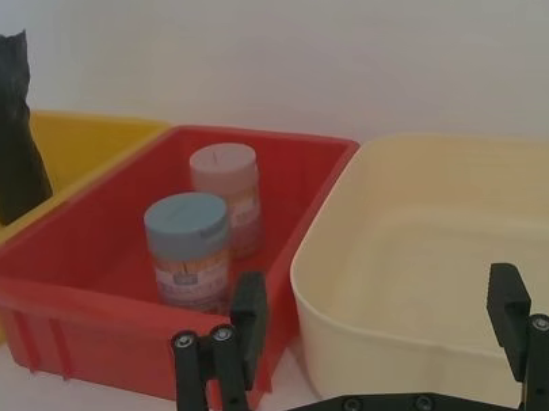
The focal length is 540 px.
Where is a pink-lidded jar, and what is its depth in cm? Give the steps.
Location: (224, 170)
Edges: (221, 144), (235, 256)
Size in the image = sqrt((235 - 221)^2 + (256 - 144)^2) = 113 px
True size ≈ 8.5 cm
Depth = focal length * true size / size in the image = 540 * 8.5 / 113 = 40.6 cm
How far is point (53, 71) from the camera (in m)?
0.575
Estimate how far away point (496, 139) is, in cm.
43.2
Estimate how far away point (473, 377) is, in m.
0.224
